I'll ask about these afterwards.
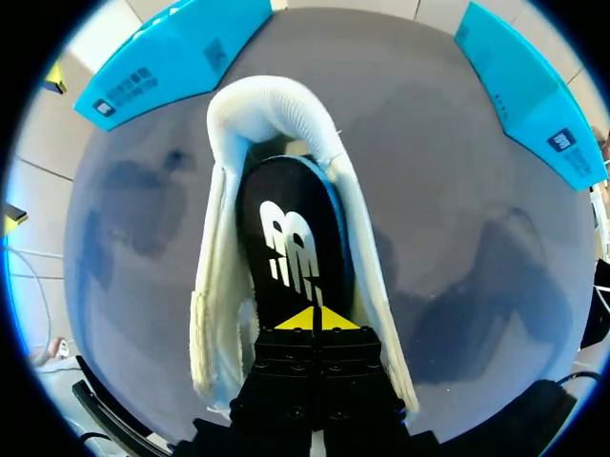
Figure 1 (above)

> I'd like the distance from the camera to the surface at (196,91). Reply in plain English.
The camera is 7.3in from the surface at (196,91).
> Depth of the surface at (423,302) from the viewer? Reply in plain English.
The depth is 5.9in.
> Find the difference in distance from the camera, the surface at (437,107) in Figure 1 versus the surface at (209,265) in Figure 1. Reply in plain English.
I'd say 3.7in.
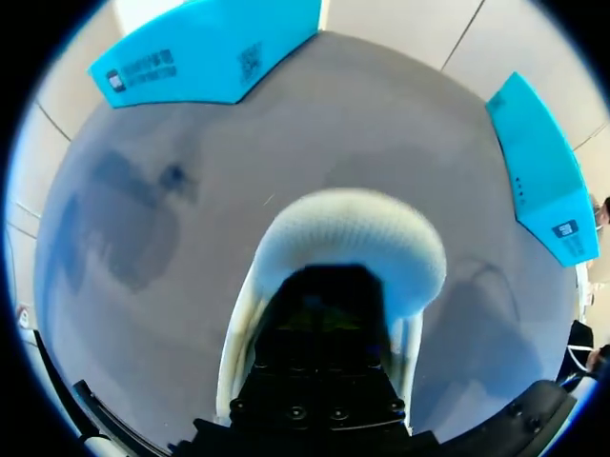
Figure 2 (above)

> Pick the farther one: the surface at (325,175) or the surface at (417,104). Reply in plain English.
The surface at (417,104) sits farther back.
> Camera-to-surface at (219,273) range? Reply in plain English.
Roughly 5.5in.
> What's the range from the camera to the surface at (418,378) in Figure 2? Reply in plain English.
It's 5.2in away.
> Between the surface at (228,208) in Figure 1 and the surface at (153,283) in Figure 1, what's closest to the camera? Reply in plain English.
That's the surface at (228,208) in Figure 1.
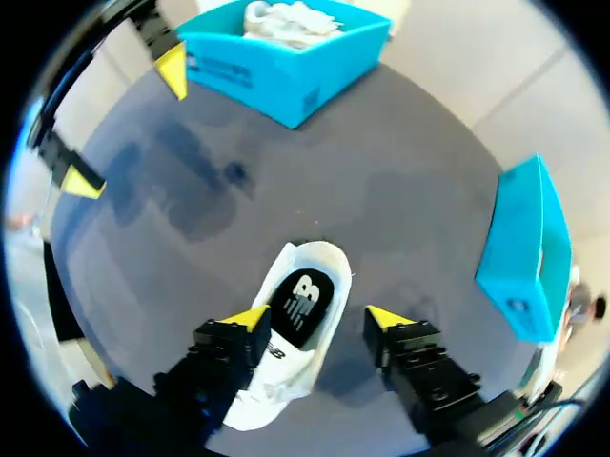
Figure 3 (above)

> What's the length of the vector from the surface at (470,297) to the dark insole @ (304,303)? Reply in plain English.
~12.1in
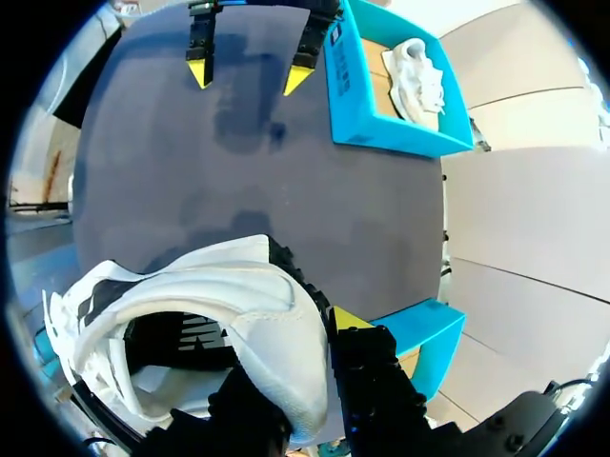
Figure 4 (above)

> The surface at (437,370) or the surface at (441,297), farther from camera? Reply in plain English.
The surface at (441,297) is farther.
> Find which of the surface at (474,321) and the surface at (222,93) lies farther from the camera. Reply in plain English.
Farther: the surface at (474,321)
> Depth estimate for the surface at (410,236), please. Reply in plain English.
That's 17.8in.
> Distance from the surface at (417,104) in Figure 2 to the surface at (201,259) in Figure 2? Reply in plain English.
About 12.5in.
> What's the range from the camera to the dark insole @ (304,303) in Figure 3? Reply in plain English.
That's 8.1in.
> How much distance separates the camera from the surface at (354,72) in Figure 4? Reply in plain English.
Its depth is about 9.8in.
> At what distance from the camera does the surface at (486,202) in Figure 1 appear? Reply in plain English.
Around 6.2in.
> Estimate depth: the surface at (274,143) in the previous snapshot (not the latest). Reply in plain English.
The surface at (274,143) in the previous snapshot (not the latest) sits about 10.7in away.
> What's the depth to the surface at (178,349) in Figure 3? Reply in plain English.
The camera is 8.3in from the surface at (178,349) in Figure 3.
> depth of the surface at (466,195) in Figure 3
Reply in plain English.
Roughly 12.1in from the viewpoint.
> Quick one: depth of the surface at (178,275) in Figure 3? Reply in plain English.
I'd estimate 9.0in.
